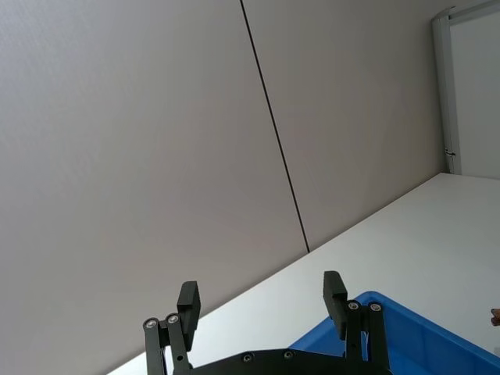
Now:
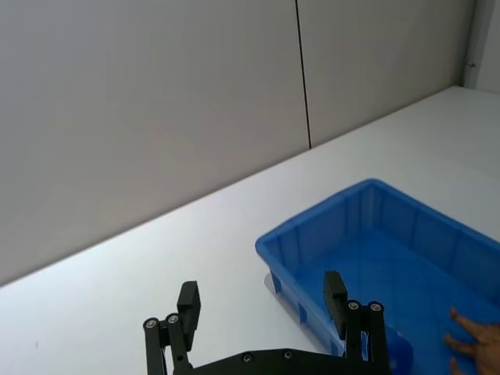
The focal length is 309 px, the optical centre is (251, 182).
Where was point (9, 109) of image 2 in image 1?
[7, 256]
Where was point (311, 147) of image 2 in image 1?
[309, 250]
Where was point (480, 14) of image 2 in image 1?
[445, 111]
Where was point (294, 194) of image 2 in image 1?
[295, 307]
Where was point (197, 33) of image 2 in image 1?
[185, 164]
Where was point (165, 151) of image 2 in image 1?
[160, 275]
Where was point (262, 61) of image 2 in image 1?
[249, 178]
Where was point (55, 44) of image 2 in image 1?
[55, 192]
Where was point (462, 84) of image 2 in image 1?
[449, 171]
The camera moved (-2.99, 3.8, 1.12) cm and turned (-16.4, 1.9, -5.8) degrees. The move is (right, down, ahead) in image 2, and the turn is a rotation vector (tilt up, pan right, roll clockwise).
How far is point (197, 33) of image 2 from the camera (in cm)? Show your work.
Match in image 1: (185, 164)
Lens distortion: small
Corrected for the turn = (185, 164) rotated by (16.4, -1.9, 5.8) degrees = (177, 63)
Shift in y = 63 − 33 = 30 px
Pixels from centre = 63 − 182 = -119 px
Depth = (focal length × move down − pixels from centre × move ahead) / shift = (309 × 3.8 − (-119) × 1.12) / 30 = (1174.2 − (-133.28)) / 30 = 1307.48 / 30 = 43.6 cm
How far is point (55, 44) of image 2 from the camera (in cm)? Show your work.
Match in image 1: (55, 192)
Lens distortion: small
Corrected for the turn = (55, 192) rotated by (16.4, -1.9, 5.8) degrees = (36, 79)
Shift in y = 79 − 44 = 35 px
Pixels from centre = 79 − 182 = -103 px
Depth = (focal length × move down − pixels from centre × move ahead) / shift = (309 × 3.8 − (-103) × 1.12) / 35 = (1174.2 − (-115.36)) / 35 = 1289.56 / 35 = 36.8 cm
